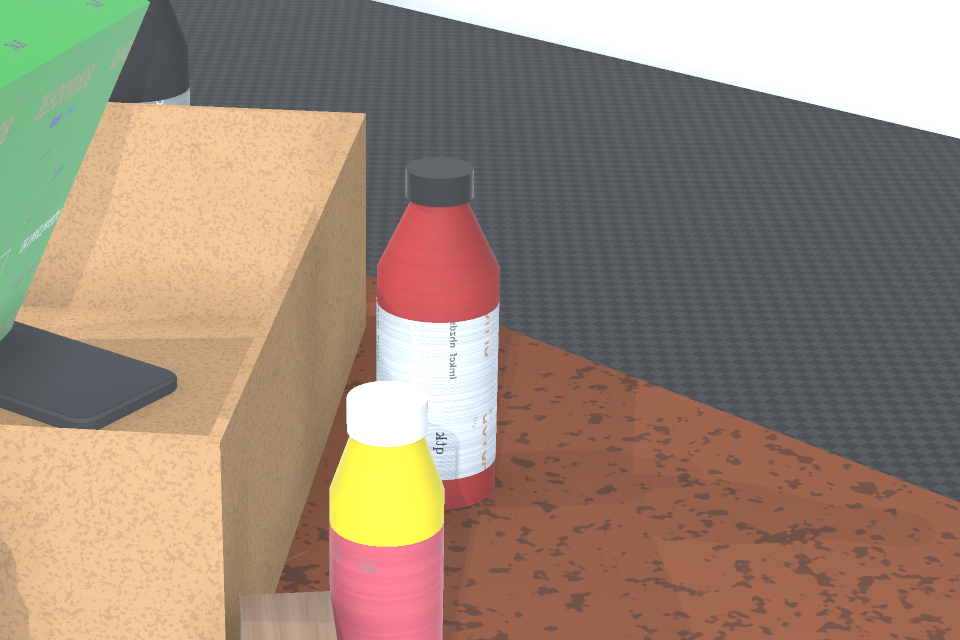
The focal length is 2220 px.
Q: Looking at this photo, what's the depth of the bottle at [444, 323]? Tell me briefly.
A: 971mm.
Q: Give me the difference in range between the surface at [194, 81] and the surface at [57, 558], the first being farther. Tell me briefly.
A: 3735mm more distance.
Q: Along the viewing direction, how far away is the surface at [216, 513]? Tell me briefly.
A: Roughly 802mm from the viewpoint.
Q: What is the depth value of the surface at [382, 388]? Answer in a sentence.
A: I'd estimate 825mm.
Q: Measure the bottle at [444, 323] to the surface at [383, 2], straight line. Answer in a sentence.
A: The distance is about 4270mm.
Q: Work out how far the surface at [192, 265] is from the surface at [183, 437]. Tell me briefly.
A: Looks like 410mm.
